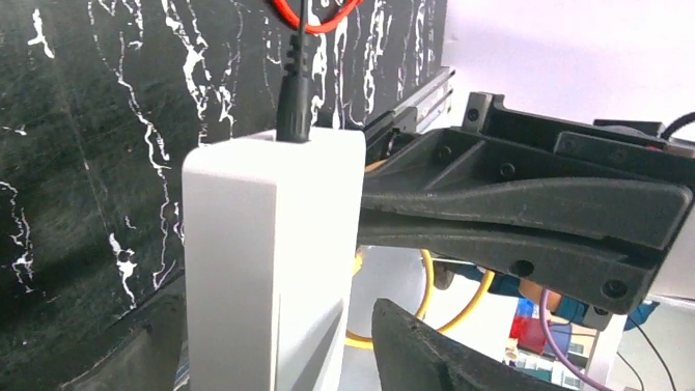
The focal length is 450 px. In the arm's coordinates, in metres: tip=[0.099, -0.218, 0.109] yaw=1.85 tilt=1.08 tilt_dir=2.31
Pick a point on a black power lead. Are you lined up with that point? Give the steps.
Black power lead: at (298, 86)
Where the gripper would land if it went straight down: (275, 304)
Error right in the picture: about -0.009 m (measured parallel to the ground, though from here the point appears right of the landing spot)
Error up in the picture: about 0.070 m
Picture right, in the arm's axes = (cos(yaw), sin(yaw)) = (cos(1.85), sin(1.85)) = (-0.276, 0.961)
Picture up, in the arm's axes = (-sin(yaw), cos(yaw)) = (-0.961, -0.276)
Move = error right * picture right + error up * picture up = -0.009 * (-0.276, 0.961) + 0.070 * (-0.961, -0.276) = (-0.065, -0.028) m
Goal = tip + move = (0.099, -0.218) + (-0.065, -0.028) = (0.034, -0.246) m
Length of the move = sqrt((-0.065)^2 + (-0.028)^2) = 0.071 m
Lined up (within 0.02 m)? 0.071 >= 0.02, so no
